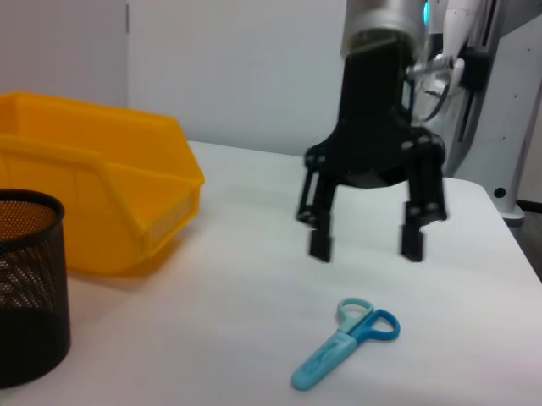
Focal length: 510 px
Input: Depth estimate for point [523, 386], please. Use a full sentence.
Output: The camera sees point [523, 386] at a depth of 376 mm.
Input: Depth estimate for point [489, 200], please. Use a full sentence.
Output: The camera sees point [489, 200] at a depth of 737 mm.
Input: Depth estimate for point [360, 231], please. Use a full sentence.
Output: The camera sees point [360, 231] at a depth of 596 mm.
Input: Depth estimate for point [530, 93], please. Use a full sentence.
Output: The camera sees point [530, 93] at a depth of 1885 mm.
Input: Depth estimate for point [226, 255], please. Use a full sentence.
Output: The camera sees point [226, 255] at a depth of 515 mm.
